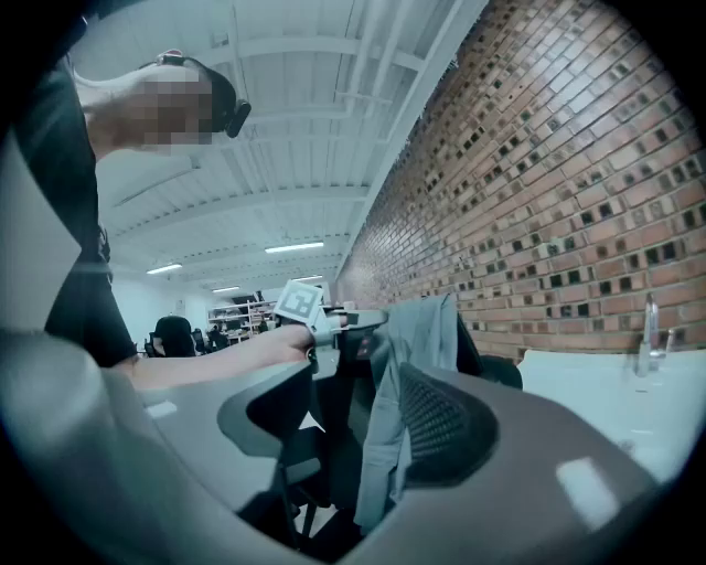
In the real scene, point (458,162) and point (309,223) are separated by 3.03m, point to point.
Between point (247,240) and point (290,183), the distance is 2.11m.
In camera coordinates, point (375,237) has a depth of 2.27m.
